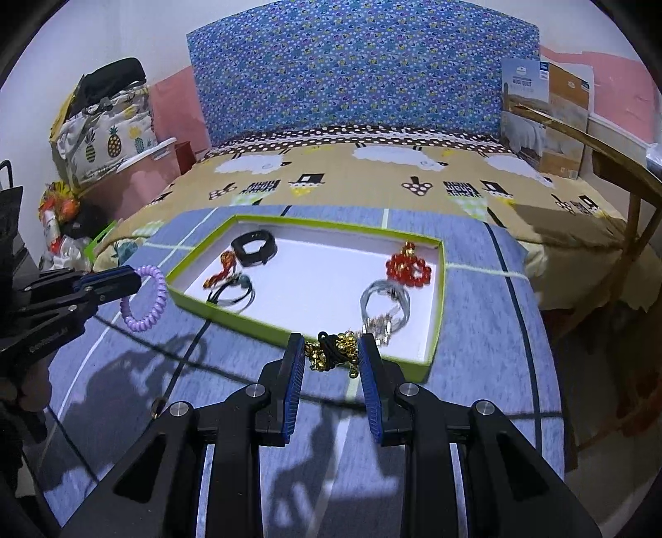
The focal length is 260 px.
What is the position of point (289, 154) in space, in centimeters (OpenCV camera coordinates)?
(-16.1, -49.3, 92.5)

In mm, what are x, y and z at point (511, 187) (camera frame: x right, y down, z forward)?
(560, -279, 601)

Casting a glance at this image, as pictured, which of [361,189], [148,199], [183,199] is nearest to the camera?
[361,189]

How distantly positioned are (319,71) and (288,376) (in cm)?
138.7

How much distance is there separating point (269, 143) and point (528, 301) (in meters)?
1.20

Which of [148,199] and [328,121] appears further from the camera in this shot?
[328,121]

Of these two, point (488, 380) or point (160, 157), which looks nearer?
point (488, 380)

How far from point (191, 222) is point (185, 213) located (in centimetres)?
6.0

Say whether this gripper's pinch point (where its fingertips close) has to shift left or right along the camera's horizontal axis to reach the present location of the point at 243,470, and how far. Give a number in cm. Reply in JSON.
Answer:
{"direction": "left", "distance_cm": 2.0}

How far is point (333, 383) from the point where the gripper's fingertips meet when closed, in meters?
0.07

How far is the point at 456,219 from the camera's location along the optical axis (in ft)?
1.10

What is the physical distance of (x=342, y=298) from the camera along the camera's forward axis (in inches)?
9.73

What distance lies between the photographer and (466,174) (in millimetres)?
665

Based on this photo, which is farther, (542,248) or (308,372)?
(542,248)

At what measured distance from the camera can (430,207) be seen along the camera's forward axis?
509mm

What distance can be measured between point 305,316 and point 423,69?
4.362ft

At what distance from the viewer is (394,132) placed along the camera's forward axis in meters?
1.07

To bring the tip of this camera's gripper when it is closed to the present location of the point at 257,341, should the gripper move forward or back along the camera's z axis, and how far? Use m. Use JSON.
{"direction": "forward", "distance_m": 0.088}

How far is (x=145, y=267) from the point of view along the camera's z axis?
0.17 m

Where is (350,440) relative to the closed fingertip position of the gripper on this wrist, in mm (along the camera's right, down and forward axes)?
(13, 75, 19)

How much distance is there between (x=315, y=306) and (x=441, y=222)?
22.0cm

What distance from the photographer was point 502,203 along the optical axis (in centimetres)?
51.6

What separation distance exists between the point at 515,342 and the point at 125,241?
0.88m

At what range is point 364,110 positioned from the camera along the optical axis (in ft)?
3.58

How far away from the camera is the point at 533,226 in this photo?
0.43m

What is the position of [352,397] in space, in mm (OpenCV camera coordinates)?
(17, 88, 173)

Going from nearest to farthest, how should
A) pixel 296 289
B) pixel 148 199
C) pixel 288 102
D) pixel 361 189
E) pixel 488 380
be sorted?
1. pixel 488 380
2. pixel 296 289
3. pixel 361 189
4. pixel 148 199
5. pixel 288 102
